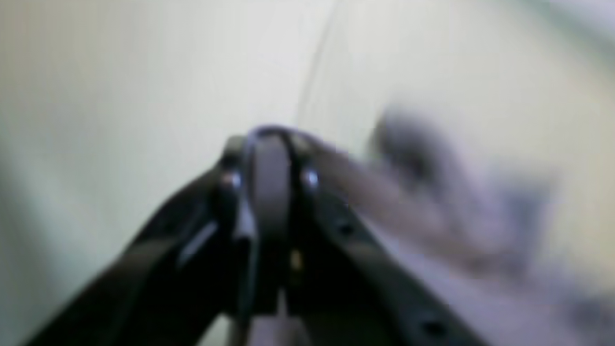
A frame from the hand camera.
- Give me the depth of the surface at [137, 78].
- around 10.3 inches
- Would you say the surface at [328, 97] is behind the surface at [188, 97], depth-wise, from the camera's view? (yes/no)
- yes
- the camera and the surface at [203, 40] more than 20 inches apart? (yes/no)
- no
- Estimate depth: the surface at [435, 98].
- around 14.0 inches
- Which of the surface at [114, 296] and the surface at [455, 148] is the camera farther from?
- the surface at [455, 148]
